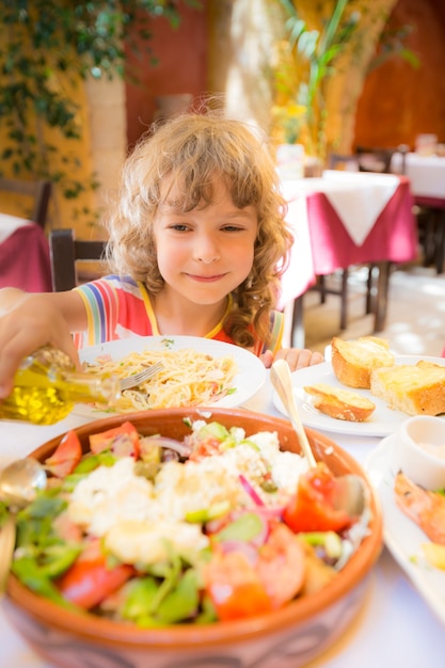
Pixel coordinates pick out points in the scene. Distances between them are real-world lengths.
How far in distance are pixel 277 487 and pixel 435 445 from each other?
0.69 ft

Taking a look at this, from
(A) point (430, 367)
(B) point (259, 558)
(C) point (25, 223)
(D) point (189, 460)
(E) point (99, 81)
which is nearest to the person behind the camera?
(B) point (259, 558)

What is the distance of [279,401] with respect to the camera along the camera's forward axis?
86 centimetres

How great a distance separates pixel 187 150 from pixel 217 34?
5.33 m

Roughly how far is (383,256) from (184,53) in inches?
135

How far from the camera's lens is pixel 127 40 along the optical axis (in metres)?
4.83

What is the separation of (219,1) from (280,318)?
5.34m

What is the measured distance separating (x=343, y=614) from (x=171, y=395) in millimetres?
560

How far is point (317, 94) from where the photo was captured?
241 inches

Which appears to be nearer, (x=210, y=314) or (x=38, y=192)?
(x=210, y=314)

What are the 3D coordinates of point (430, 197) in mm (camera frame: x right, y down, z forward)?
(1909, -1248, 5188)

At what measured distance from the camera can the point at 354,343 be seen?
1.07 meters

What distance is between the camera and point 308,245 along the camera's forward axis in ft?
9.71

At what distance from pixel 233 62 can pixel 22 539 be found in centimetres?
618

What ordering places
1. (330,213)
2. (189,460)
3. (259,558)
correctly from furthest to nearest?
1. (330,213)
2. (189,460)
3. (259,558)

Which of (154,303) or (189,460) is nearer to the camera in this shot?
(189,460)

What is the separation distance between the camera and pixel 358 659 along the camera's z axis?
0.44m

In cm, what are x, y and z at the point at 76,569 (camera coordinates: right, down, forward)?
(-12, 19, 45)

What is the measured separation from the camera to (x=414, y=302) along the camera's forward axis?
4.61m

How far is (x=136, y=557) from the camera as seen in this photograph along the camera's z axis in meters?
0.44

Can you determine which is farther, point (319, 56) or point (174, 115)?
point (319, 56)

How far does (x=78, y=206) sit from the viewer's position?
4652mm

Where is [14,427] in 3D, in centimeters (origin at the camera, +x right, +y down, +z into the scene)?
(-29, 13, 80)
